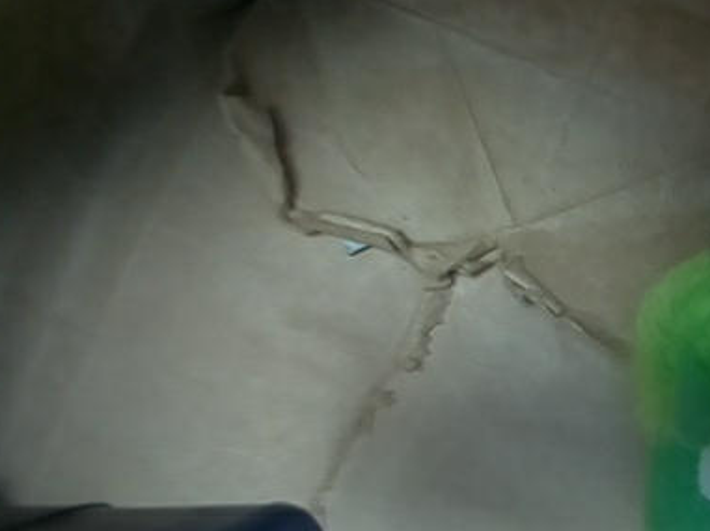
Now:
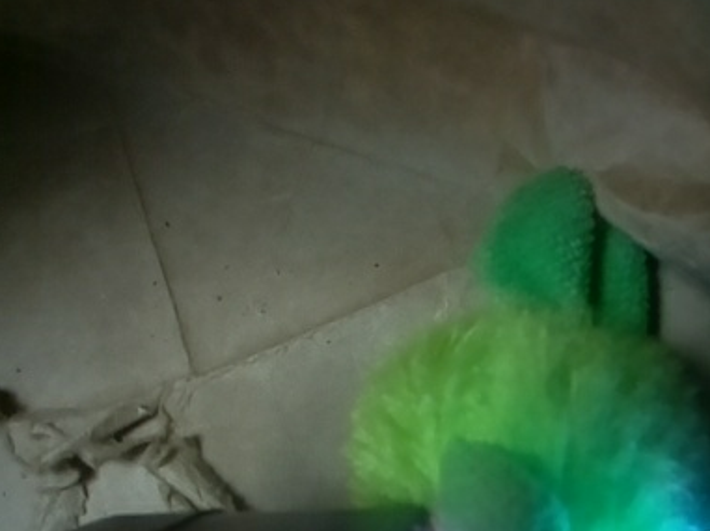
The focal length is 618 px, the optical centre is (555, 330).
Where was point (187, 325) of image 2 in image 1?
[508, 196]
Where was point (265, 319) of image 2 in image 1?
[556, 199]
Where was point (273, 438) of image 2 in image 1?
[559, 270]
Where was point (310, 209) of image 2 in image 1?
[584, 134]
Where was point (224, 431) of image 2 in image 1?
[531, 262]
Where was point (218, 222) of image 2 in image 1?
[527, 134]
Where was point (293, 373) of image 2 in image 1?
[572, 233]
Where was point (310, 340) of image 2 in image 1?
[582, 215]
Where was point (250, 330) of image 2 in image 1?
[547, 205]
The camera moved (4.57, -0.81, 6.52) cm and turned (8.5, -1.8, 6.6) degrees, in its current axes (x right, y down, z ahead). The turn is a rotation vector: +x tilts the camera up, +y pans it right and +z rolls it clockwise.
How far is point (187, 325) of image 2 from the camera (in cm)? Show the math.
Same point in image 1: (508, 196)
Lens distortion: too large to triangulate
Depth by eye ≈ 8.9 cm
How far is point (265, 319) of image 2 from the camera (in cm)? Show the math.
Same point in image 1: (556, 199)
Lens distortion: small
With the camera's turn undone = (556, 199) rotated by (-8.5, 1.8, -6.6) degrees = (566, 292)
Shift in x = 566 − 265 = 301 px
Pixels from centre = 566 − 555 = 11 px
Depth = (focal length × move right − pixels from centre × move ahead) / shift = (618 × 4.57 − 11 × 6.52) / 301 = (2824.26 − 71.72) / 301 = 2752.54 / 301 = 9.1 cm
